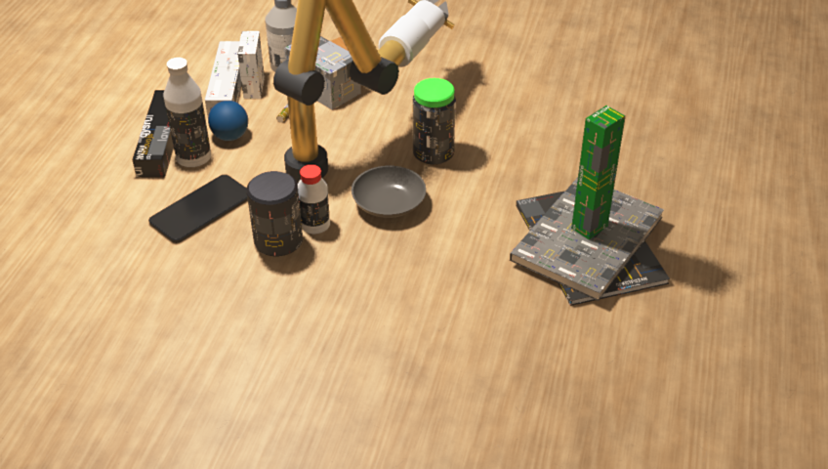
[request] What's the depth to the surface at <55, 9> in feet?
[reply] Relative to the camera, the surface at <55, 9> sits at a depth of 7.0 ft.
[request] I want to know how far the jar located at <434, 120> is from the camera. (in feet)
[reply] Relative to the camera, the jar located at <434, 120> sits at a depth of 5.6 ft.
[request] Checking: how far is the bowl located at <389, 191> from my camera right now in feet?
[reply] The bowl located at <389, 191> sits 5.6 ft from the camera.
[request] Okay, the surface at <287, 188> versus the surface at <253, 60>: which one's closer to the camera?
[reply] Looking at the surface at <287, 188> and the surface at <253, 60>, what sits nearer the lens is the surface at <287, 188>.
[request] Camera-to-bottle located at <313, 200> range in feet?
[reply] Seen from the camera, the bottle located at <313, 200> lies at a depth of 5.3 ft.
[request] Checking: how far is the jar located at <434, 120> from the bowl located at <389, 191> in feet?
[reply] Measured point to point, the jar located at <434, 120> and the bowl located at <389, 191> are 0.4 ft apart.
